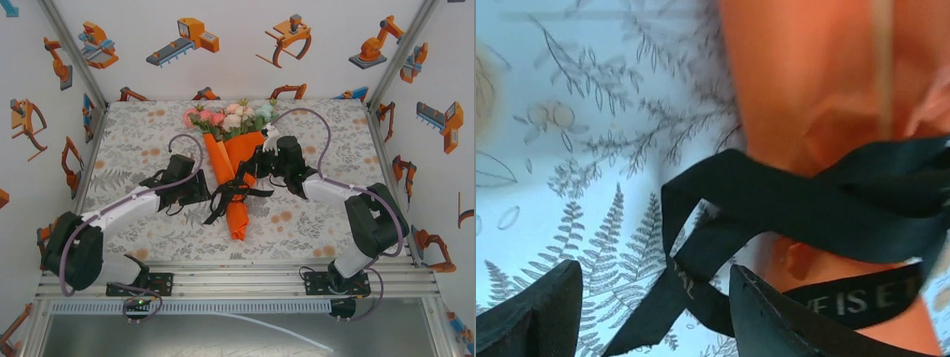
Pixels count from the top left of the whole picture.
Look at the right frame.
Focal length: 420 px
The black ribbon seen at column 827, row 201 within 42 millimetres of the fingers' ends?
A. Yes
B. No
B

